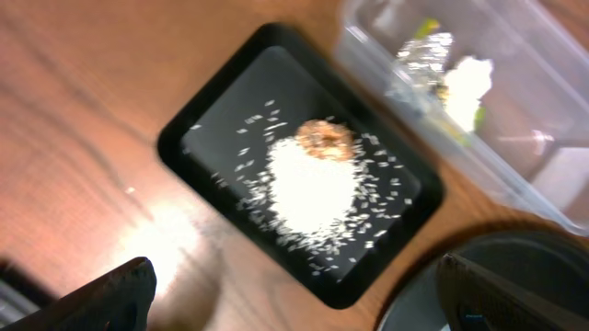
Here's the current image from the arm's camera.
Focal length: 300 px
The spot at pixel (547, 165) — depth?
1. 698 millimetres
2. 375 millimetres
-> 2.
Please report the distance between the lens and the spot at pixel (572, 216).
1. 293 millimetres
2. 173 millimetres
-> 1.
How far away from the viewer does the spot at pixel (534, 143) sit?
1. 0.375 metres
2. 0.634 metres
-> 1.
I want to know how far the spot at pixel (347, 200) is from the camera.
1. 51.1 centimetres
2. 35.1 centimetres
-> 2.
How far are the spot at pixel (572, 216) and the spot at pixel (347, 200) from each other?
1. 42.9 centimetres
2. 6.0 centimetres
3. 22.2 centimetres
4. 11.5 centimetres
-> 3.
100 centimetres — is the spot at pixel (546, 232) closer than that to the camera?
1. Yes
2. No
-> 1.
